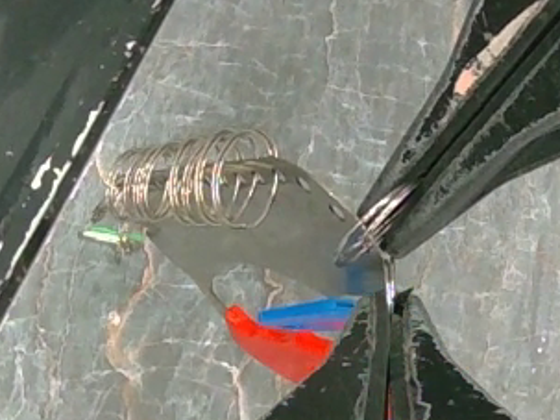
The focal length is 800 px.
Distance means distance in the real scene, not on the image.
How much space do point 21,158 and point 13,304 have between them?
0.065 meters

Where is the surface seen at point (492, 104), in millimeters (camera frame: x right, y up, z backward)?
(37, 18, -135)

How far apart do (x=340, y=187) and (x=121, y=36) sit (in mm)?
136

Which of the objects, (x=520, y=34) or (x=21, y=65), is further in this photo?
(x=21, y=65)

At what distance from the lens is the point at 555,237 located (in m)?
0.497

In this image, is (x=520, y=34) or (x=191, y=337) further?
(x=191, y=337)

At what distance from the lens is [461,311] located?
1.519 feet

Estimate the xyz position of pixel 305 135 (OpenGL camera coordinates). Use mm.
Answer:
(16, 40, -433)

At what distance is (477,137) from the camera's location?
0.454 feet

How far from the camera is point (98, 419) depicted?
0.380 m

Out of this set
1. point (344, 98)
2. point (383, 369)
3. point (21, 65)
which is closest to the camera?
point (383, 369)

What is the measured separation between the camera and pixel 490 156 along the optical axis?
13.8cm

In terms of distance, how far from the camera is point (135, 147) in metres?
0.397

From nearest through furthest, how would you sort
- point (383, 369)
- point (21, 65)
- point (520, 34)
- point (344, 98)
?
point (383, 369)
point (520, 34)
point (21, 65)
point (344, 98)

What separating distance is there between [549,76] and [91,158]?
294mm

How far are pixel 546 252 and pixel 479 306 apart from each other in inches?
2.47

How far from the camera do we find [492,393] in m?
0.469

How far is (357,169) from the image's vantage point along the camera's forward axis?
443mm

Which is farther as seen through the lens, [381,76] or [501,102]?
[381,76]

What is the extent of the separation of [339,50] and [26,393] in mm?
234

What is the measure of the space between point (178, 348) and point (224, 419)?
0.043m

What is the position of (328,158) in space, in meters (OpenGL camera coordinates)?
(0.028, 0.028, -0.437)

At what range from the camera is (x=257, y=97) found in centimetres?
42.4
